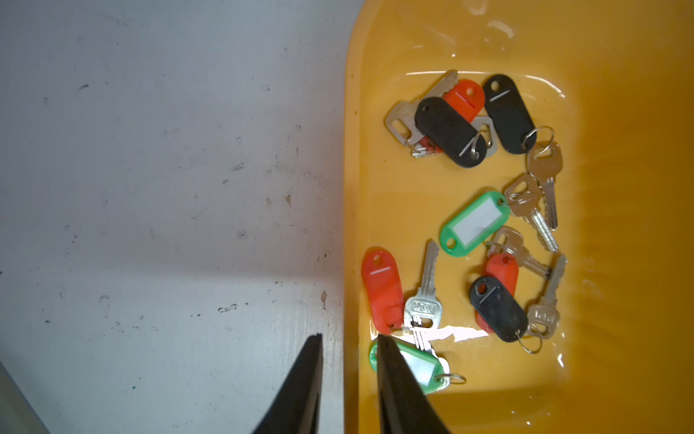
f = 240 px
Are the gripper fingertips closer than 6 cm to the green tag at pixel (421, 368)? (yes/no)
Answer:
No.
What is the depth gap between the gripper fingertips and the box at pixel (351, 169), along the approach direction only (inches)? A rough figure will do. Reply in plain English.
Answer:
Along the tool axis, the box at pixel (351, 169) sits beyond the tool tip by 1 in.
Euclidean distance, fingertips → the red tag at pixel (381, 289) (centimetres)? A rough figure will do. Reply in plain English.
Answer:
The red tag at pixel (381, 289) sits 6 cm from the gripper's fingertips.
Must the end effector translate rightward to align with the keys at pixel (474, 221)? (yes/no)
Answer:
Yes.
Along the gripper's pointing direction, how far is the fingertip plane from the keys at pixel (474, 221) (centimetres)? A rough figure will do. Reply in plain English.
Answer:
In the gripper's forward direction, the gap from the tips to the keys at pixel (474, 221) measures 7 cm.
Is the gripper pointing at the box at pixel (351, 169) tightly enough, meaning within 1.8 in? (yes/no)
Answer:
No.
